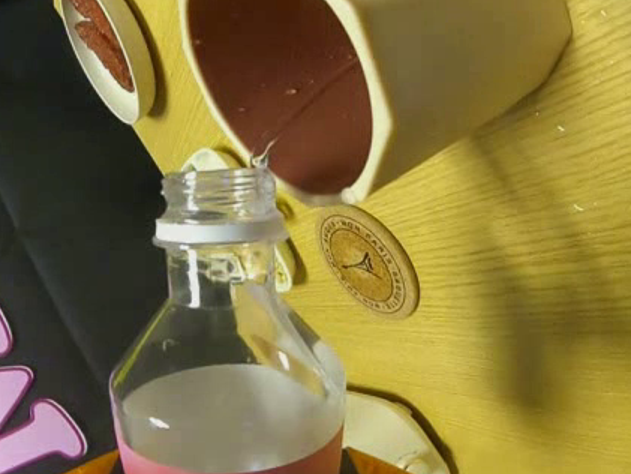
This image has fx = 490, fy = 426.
What depth would a depth sensor at the camera report for the round coaster at (367, 260)?
35.3 cm
how far apart the bottle at (230, 404) and the round coaster at (367, 260)
26.2 cm
How do the bottle at (230, 404) and the point at (125, 131) compare, which is closer to the camera?
the bottle at (230, 404)
Distance of the point at (423, 467) from camera < 20 cm?
no
Tell me the distance between the point at (603, 318) and the point at (624, 56).
14.3 cm
Ranking the point at (399, 449) and the point at (603, 318) by distance from the camera, which comes out farther?
the point at (399, 449)
